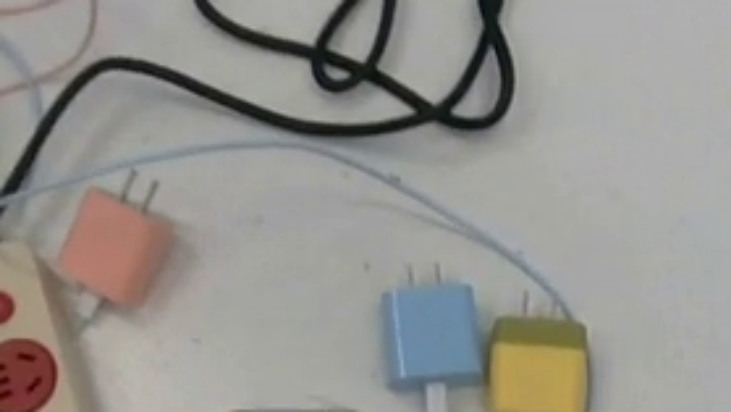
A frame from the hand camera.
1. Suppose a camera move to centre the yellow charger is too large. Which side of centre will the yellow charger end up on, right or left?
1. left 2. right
1
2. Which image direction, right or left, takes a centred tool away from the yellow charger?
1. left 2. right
1
